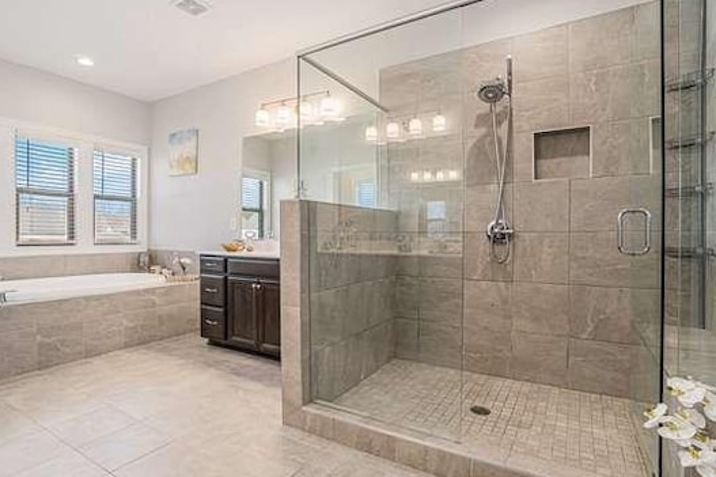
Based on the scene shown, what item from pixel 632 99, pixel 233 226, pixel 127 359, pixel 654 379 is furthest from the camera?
pixel 233 226

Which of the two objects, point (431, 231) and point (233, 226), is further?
point (233, 226)

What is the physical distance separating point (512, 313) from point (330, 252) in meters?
1.36

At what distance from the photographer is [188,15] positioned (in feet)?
9.43

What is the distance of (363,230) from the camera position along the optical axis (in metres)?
2.59

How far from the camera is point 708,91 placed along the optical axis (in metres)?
1.63

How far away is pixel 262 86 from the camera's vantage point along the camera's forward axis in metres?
3.81

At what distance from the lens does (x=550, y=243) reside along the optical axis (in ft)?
8.44

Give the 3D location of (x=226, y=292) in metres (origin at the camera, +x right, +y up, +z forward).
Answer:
(-1.17, -0.48, 3.34)

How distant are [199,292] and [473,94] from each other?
3.16m

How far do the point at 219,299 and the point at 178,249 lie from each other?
58.0 inches

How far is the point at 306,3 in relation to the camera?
108 inches

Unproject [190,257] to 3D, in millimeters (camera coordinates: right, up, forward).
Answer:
(-1942, -217, 4364)

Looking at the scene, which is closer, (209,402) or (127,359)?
(209,402)

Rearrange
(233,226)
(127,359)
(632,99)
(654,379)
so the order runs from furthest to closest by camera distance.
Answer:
(233,226) → (127,359) → (632,99) → (654,379)

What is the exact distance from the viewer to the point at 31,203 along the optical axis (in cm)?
382

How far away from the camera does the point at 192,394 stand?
8.14ft

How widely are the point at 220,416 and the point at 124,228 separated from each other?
336 centimetres

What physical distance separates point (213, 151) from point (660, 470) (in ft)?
13.9

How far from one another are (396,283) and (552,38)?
6.36 feet

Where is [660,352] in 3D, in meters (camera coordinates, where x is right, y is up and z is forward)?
(1.21, -0.46, 1.57)

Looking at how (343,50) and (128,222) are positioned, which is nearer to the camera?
(343,50)

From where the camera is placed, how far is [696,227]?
1.59 meters
